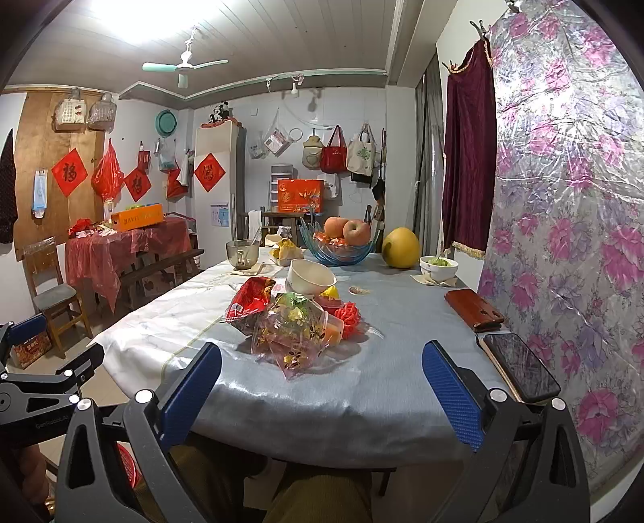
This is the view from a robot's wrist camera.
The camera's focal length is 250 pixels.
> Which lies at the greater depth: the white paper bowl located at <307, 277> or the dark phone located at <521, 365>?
Comparing the white paper bowl located at <307, 277> with the dark phone located at <521, 365>, the object at greater depth is the white paper bowl.
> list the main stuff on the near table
fruit bowl, yellow pomelo, white bowls, snack bags, clear wrapper, metal cup, brown case, phone
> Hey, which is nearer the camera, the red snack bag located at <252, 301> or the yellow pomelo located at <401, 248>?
Measured from the camera, the closer of the red snack bag located at <252, 301> and the yellow pomelo located at <401, 248> is the red snack bag.
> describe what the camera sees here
A home dining room with a silver-grey covered table holding fruit, bowls, snack bags and a phone, with a floral curtain on the right and two gripper arms in the foreground.
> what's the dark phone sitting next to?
The phone is next to a reddish-brown case on the table.
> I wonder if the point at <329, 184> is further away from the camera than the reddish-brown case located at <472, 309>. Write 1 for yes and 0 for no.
1
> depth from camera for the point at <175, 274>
The z-distance from the camera to the point at <175, 274> is 2131 millimetres.
